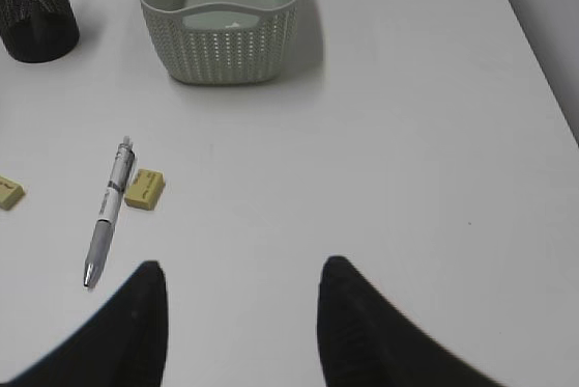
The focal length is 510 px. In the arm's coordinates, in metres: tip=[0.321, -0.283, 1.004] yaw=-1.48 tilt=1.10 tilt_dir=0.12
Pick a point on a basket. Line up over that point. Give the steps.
Basket: at (230, 31)
Going straight down, the gripper lands: below the picture
Offset right in the picture ≈ -0.014 m
Offset up in the picture ≈ 0.323 m
Picture right, in the arm's axes = (cos(yaw), sin(yaw)) = (cos(-1.48), sin(-1.48)) = (0.091, -0.996)
Picture up, in the arm's axes = (-sin(yaw), cos(yaw)) = (0.996, 0.091)
Move = offset right × picture right + offset up × picture up = -0.014 × (0.091, -0.996) + 0.323 × (0.996, 0.091) = (0.320, 0.043) m
Target = tip + move = (0.321, -0.283) + (0.320, 0.043) = (0.641, -0.240) m
Distance to move = √(0.320² + 0.043²) = 0.323 m
Lined up already (within 0.02 m)? 0.323 ≥ 0.02, so no
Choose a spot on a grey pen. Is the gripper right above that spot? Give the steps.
Grey pen: at (104, 231)
Going straight down, the gripper lands: below the picture
Offset right in the picture ≈ -0.114 m
Offset up in the picture ≈ 0.164 m
Picture right, in the arm's axes = (cos(yaw), sin(yaw)) = (cos(-1.48), sin(-1.48)) = (0.091, -0.996)
Picture up, in the arm's axes = (-sin(yaw), cos(yaw)) = (0.996, 0.091)
Move = offset right × picture right + offset up × picture up = -0.114 × (0.091, -0.996) + 0.164 × (0.996, 0.091) = (0.153, 0.128) m
Target = tip + move = (0.321, -0.283) + (0.153, 0.128) = (0.474, -0.155) m
Distance to move = √(0.153² + 0.128²) = 0.199 m
Lined up (within 0.02 m)? 0.199 ≥ 0.02, so no
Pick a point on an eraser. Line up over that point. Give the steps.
Eraser: at (2, 192)
Going straight down, the gripper lands: below the picture
Offset right in the picture ≈ -0.199 m
Offset up in the picture ≈ 0.202 m
Picture right, in the arm's axes = (cos(yaw), sin(yaw)) = (cos(-1.48), sin(-1.48)) = (0.091, -0.996)
Picture up, in the arm's axes = (-sin(yaw), cos(yaw)) = (0.996, 0.091)
Move = offset right × picture right + offset up × picture up = -0.199 × (0.091, -0.996) + 0.202 × (0.996, 0.091) = (0.183, 0.217) m
Target = tip + move = (0.321, -0.283) + (0.183, 0.217) = (0.504, -0.066) m
Distance to move = √(0.183² + 0.217²) = 0.284 m
Lined up already (within 0.02 m)? 0.284 ≥ 0.02, so no
